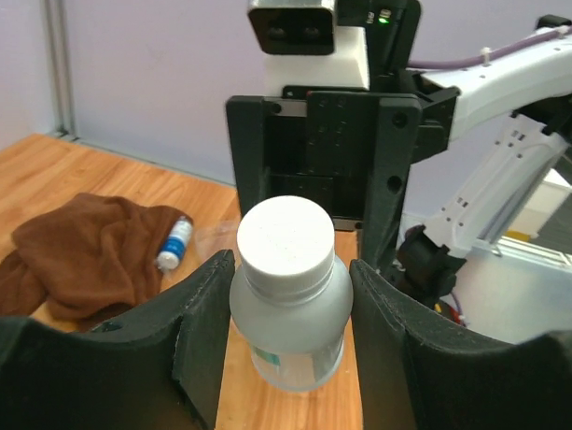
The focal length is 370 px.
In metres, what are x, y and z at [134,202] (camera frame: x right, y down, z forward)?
(-0.273, -0.023, 0.664)

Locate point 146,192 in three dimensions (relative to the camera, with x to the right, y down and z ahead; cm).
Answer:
(-26.5, -4.4, 69.9)

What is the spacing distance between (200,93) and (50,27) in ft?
1.006

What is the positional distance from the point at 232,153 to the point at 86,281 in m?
0.377

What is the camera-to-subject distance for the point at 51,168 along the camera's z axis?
68.6cm

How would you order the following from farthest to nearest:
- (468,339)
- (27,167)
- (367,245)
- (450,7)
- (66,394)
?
(27,167)
(450,7)
(367,245)
(468,339)
(66,394)

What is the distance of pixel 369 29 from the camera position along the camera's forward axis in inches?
9.31

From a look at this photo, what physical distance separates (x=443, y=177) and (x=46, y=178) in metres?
0.798

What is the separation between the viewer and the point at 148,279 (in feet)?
1.694

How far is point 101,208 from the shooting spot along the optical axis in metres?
0.573

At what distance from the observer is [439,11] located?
2.013 ft

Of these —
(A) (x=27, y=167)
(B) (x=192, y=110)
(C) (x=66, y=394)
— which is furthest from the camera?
(B) (x=192, y=110)

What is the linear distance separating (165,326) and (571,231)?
10.434 feet

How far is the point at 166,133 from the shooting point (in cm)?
83.8

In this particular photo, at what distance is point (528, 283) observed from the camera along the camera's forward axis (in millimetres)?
746

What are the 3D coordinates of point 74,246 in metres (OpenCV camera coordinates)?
(-0.295, 0.043, 0.509)

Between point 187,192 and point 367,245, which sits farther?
point 187,192

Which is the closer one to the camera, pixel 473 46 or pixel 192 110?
pixel 473 46

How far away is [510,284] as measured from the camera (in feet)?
2.390

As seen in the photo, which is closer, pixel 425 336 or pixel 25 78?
pixel 425 336

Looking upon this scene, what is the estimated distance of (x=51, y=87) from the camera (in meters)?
0.782

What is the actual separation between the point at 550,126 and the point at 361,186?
1.080 feet

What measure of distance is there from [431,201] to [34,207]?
78.6 cm
